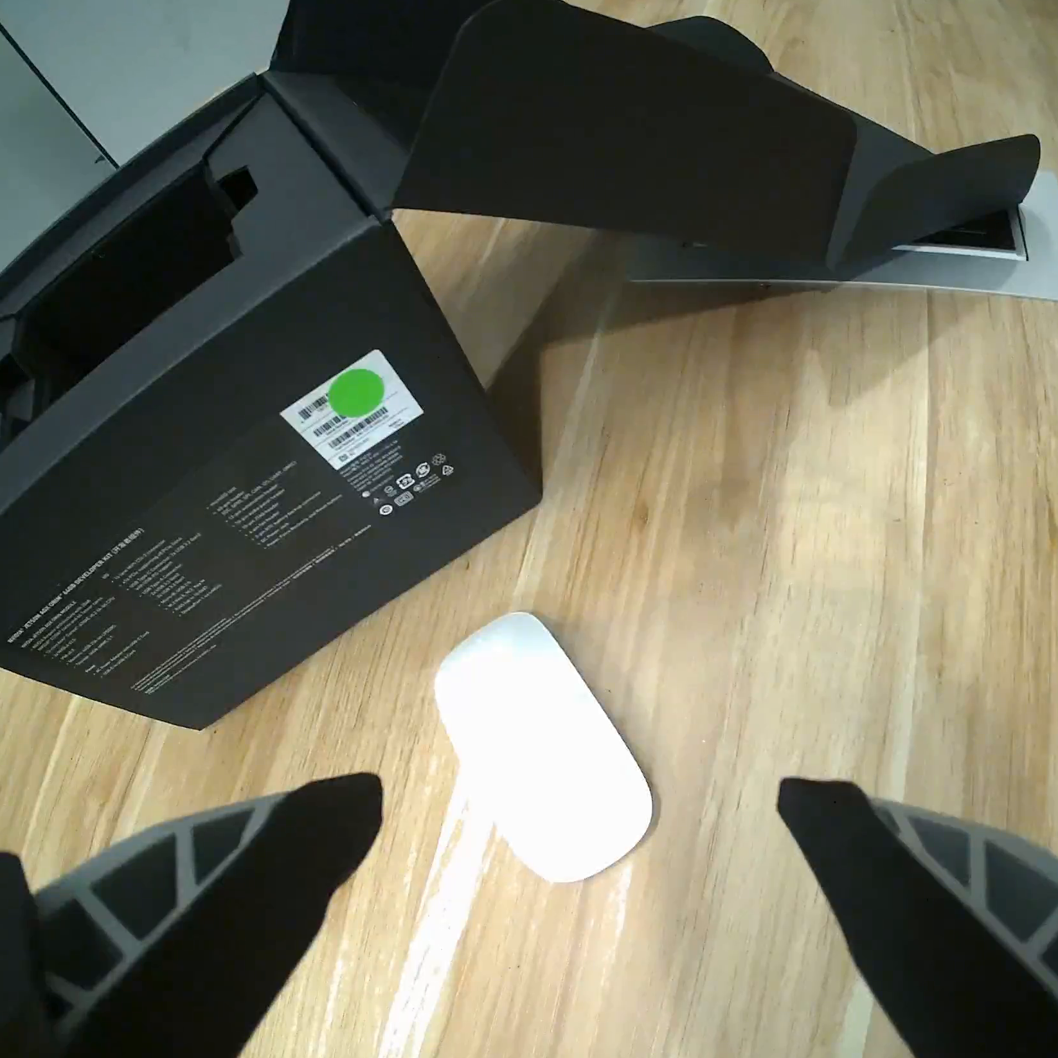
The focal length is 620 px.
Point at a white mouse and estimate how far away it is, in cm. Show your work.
Location: (547, 762)
Edges: (463, 641), (612, 864)
Apparent size = sqrt((612 - 463)^2 + (864 - 641)^2) = 268 px
Real size: about 11.2 cm
Distance = focal length * real size / apparent size = 620 * 11.2 / 268 = 25.9 cm
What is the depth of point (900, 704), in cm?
22.5
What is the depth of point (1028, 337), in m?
0.27
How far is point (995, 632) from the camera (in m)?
0.23
